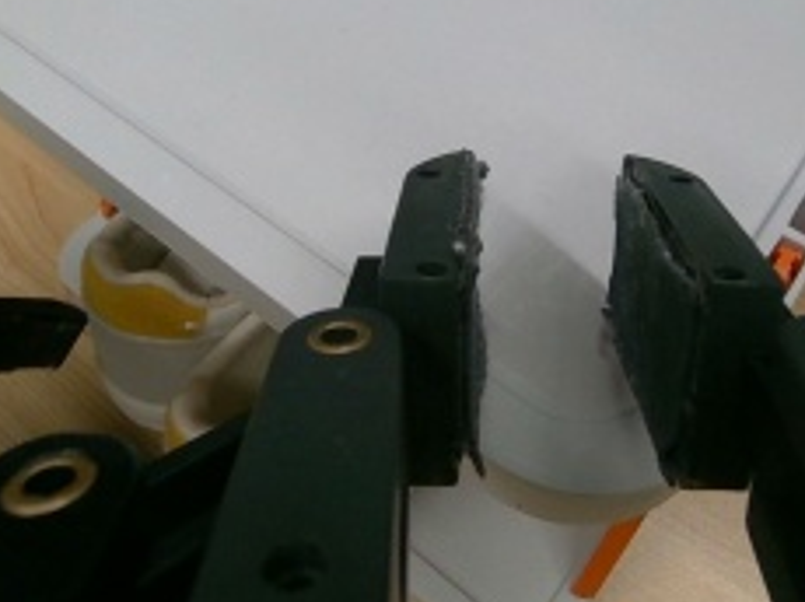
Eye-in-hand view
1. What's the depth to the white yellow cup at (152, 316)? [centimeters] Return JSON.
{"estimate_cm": 21}
